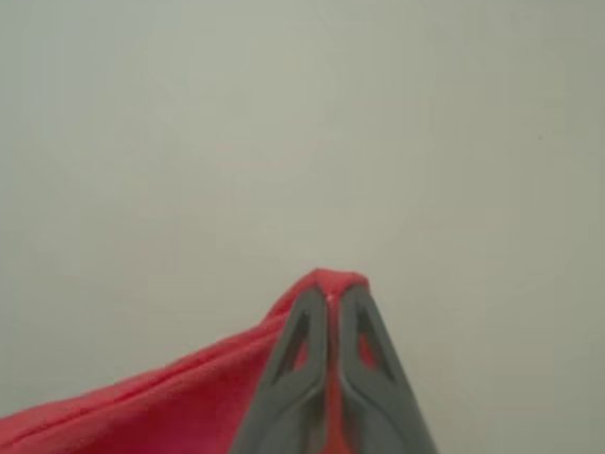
the depth at pixel (362, 69)?
About 38.8 centimetres.
Guess how far pixel (418, 211) is from the lens.
About 40.0 centimetres.
Which of pixel (503, 195) and pixel (12, 273) is at the front, depth-wise?
Pixel (503, 195).
Find the depth of pixel (7, 44).
About 46.1 centimetres.
How far off is pixel (138, 361) from whoever took this picture?
About 50.6 centimetres.
How far does the camera sit from pixel (133, 338)?
About 50.1 centimetres.
Let me check the distance from pixel (7, 44) to pixel (138, 361).
About 29.3 centimetres.
